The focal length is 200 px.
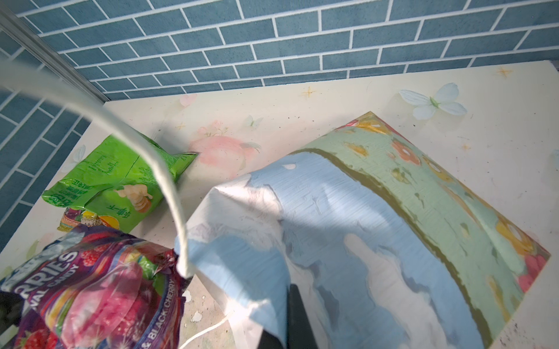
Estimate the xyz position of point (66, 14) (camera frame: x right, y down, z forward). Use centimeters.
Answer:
(-48.8, -35.5, 44.4)

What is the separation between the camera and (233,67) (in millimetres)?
501

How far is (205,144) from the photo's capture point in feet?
1.502

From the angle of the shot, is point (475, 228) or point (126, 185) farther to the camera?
point (126, 185)

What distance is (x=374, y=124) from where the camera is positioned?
0.746 feet

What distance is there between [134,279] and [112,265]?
0.020 m

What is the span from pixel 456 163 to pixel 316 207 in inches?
12.80

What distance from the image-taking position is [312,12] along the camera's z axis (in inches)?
15.04

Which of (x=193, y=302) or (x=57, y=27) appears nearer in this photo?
(x=193, y=302)

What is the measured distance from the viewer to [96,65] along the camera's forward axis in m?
0.546

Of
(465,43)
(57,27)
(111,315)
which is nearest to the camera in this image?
(111,315)

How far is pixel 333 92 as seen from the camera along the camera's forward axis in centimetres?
45.1

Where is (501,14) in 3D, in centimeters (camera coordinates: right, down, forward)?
(38.5, -28.2, 35.0)

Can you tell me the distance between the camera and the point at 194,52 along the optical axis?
48.1 cm

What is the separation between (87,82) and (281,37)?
61.2 centimetres

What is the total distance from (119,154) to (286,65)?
1.275ft

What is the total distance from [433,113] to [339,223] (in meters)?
0.376

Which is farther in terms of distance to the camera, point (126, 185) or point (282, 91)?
point (282, 91)

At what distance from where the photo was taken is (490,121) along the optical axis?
13.70 inches

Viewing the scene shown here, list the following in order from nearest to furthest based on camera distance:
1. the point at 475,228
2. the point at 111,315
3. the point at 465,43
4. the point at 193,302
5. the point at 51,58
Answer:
the point at 111,315
the point at 475,228
the point at 193,302
the point at 465,43
the point at 51,58

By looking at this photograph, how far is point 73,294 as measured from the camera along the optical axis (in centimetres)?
12.2

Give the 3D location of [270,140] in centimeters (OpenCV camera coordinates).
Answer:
(-2.9, -8.4, 42.6)

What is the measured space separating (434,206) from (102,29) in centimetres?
72.1
